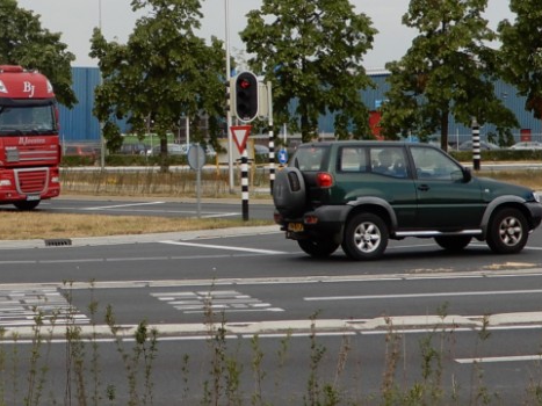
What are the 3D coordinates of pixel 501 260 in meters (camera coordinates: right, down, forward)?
(3.09, 0.77, 18.82)

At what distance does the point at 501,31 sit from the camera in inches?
1923

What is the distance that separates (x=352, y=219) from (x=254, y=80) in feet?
27.8

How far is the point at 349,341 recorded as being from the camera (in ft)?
35.3

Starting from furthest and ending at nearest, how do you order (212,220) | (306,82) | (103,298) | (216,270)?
(306,82) > (212,220) > (216,270) > (103,298)

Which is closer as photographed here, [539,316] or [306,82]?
[539,316]

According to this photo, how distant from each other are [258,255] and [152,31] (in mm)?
31882

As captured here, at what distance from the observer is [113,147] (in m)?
55.0

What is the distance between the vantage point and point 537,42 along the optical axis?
159 feet

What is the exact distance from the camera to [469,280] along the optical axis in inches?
626

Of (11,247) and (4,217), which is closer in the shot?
(11,247)

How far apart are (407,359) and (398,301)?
385 centimetres

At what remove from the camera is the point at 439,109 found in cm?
5127

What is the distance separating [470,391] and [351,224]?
1041 cm

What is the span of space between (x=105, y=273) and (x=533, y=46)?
33.4 metres

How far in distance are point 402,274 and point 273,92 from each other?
3193 cm

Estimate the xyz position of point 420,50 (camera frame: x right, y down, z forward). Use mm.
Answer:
(5438, -5544, 51044)

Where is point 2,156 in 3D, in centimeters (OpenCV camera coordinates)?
(-639, -112, 3339)

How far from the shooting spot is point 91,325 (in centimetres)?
1172

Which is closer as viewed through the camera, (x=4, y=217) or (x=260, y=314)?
(x=260, y=314)

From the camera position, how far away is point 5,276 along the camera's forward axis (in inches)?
686

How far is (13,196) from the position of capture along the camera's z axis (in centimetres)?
3380

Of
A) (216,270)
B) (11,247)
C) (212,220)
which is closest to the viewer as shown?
(216,270)
